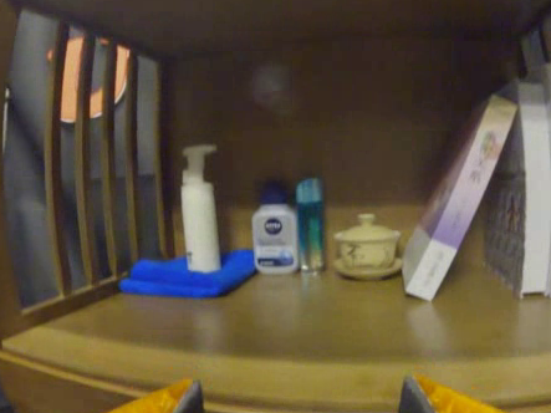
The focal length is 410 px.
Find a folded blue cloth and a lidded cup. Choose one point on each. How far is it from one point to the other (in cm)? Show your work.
Folded blue cloth: pixel (184, 276), depth ~ 44.7 cm
Lidded cup: pixel (366, 248), depth ~ 46.6 cm
Difference in the image plane ~ 21.0 cm
Depth difference = 46.6 - 44.7 = 1.9 cm
Straight-line distance = sqrt(difference in the image plane**2 + depth difference**2) = sqrt(21.0**2 + 1.9**2) = 21.1 cm
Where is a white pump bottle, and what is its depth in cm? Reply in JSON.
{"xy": [200, 210], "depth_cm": 50.4}
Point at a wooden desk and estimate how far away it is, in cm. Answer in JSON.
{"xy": [317, 351], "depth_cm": 28.7}
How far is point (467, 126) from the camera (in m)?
0.43
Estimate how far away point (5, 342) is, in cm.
27.5
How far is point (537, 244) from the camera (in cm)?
35.6
